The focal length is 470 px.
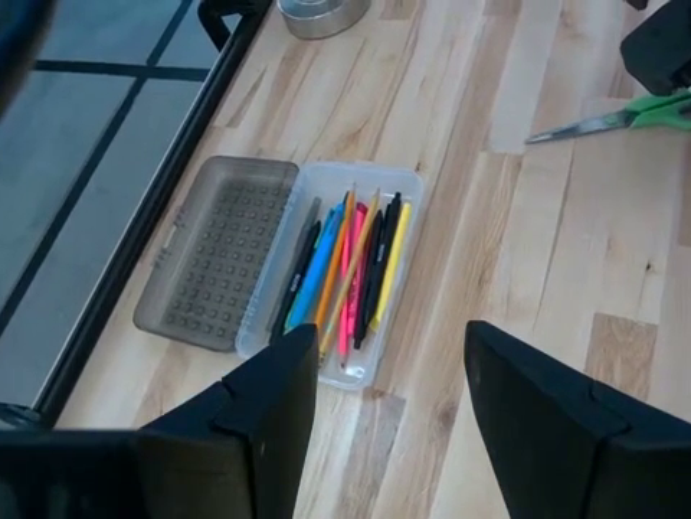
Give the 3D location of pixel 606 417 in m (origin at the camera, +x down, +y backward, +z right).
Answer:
(0.021, -0.061, 0.035)

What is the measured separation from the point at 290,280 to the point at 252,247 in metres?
0.070

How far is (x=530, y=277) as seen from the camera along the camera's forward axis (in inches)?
16.33

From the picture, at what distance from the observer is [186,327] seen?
1.625ft

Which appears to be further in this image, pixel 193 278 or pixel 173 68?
pixel 173 68

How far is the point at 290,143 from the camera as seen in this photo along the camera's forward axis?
568 millimetres

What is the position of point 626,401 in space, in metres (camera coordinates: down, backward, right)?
(0.021, -0.066, 0.041)

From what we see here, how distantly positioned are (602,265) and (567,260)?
1.10 inches

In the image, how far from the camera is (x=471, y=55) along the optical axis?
541 millimetres

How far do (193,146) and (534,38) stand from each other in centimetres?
43.4

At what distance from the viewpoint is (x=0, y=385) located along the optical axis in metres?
1.706

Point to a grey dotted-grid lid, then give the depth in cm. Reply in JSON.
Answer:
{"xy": [218, 244], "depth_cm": 52.8}

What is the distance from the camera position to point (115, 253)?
0.558 meters

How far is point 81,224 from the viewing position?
1925 millimetres

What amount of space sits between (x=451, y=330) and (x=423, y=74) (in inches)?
12.28

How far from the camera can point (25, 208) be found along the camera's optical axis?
2.074 m

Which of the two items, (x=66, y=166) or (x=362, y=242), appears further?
(x=66, y=166)

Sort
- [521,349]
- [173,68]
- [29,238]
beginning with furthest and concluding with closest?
[173,68] → [29,238] → [521,349]
